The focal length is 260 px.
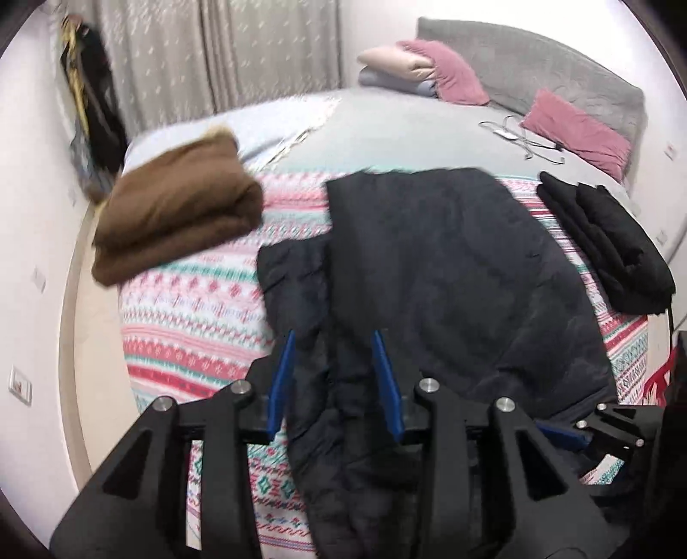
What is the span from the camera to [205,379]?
200 mm

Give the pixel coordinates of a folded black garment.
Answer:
[610, 253]

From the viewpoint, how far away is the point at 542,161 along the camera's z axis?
2.030 ft

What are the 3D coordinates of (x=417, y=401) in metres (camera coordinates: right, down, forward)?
(0.025, 0.038, 0.069)

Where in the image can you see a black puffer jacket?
[451, 275]

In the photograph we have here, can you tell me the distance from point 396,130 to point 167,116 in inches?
74.22

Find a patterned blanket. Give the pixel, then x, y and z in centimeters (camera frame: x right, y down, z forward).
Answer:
(193, 301), at (-15.2, 3.0, 26.2)

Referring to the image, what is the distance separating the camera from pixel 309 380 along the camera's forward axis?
13.8 centimetres

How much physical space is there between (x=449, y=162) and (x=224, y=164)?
1.549ft

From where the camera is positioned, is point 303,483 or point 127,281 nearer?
point 303,483

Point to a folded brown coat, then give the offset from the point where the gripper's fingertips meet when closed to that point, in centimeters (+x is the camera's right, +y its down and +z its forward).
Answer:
[176,210], offset (-19.6, -11.4, 15.6)

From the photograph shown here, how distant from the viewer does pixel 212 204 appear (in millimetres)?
309

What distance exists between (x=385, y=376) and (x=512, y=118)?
1.711 metres

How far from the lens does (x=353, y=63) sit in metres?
2.127

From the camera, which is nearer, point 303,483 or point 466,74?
point 303,483

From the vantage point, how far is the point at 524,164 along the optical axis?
0.567 m

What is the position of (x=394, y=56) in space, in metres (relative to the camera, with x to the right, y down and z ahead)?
(0.392, -1.371, 1.233)

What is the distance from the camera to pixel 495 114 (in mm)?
1116

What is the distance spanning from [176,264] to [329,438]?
0.290m

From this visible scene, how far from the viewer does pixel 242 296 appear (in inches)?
10.69
